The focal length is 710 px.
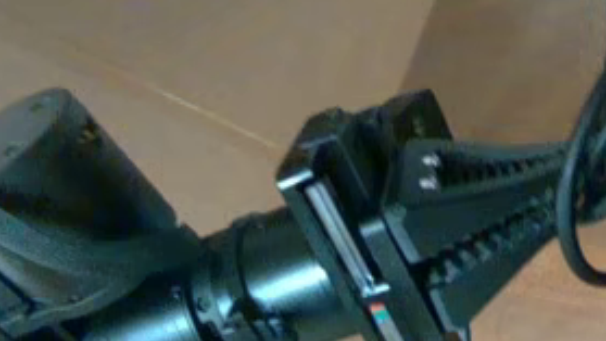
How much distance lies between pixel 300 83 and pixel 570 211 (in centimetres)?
86.0

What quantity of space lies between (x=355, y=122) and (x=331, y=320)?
0.072 meters

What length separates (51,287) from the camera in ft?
0.828

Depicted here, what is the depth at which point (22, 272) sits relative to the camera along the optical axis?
25.0 cm

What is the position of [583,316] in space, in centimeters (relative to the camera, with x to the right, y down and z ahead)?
(21.6, 11.2, 51.4)

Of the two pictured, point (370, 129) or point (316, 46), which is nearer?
point (370, 129)

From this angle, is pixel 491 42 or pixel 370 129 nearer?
pixel 370 129

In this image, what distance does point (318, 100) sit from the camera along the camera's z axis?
3.464 feet

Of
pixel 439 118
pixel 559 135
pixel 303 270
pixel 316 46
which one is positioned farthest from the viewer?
pixel 316 46

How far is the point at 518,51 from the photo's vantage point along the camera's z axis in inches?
31.44

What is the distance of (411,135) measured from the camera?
1.012ft

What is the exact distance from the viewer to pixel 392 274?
230mm

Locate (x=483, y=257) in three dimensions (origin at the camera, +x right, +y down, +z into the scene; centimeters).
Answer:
(6.1, 2.9, 23.1)

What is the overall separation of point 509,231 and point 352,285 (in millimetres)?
56

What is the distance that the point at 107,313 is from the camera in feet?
0.895

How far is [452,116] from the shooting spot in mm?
877

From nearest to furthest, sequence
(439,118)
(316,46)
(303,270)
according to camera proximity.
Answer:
(303,270)
(439,118)
(316,46)

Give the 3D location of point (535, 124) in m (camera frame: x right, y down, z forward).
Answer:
(0.237, -0.047, 0.696)

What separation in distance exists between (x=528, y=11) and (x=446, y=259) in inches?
25.74

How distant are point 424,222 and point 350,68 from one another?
34.08 inches

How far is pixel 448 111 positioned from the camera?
0.897m

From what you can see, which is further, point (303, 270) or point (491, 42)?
point (491, 42)

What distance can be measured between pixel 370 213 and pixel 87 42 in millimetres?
812
